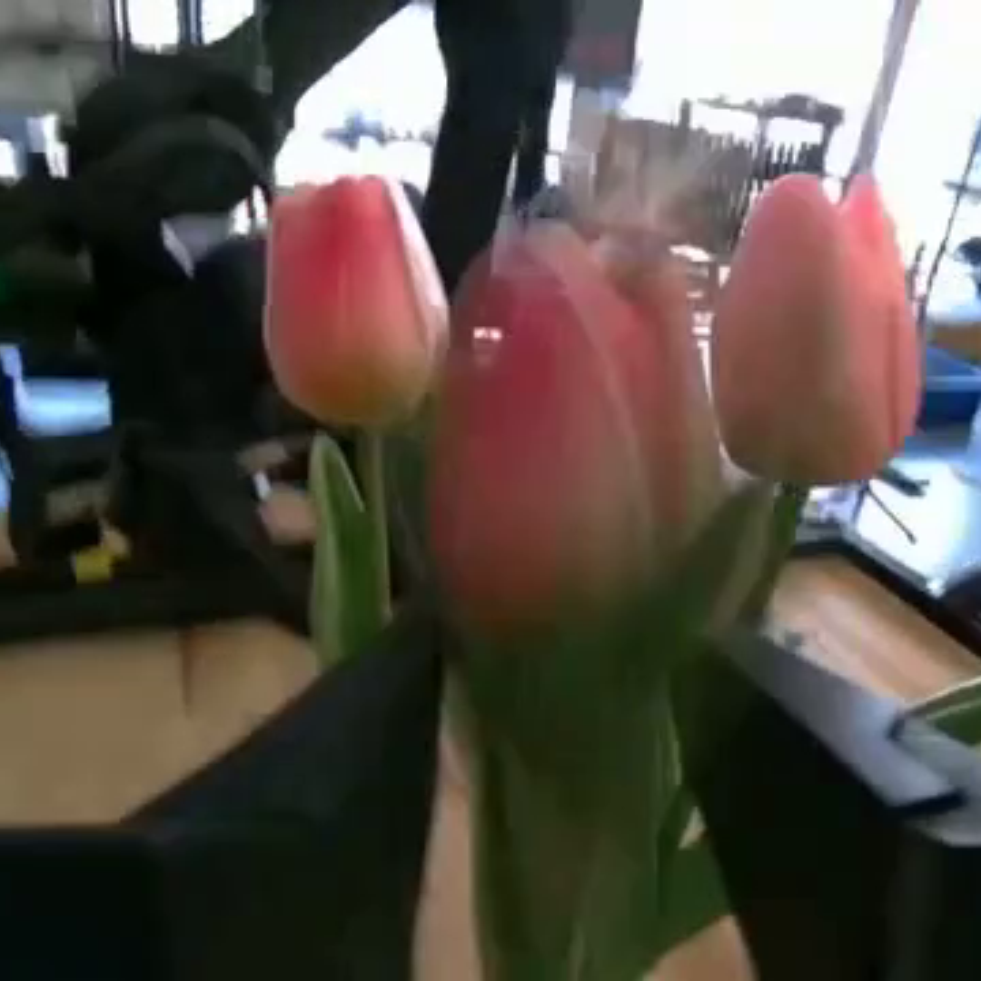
For a straight-on approach to the tulip bud seen at x=573, y=459, what lateral and vertical repositioning does the gripper need first (centimetres)? Reply in plain English.
=> Move the gripper 0.1 cm left and 2.4 cm up.
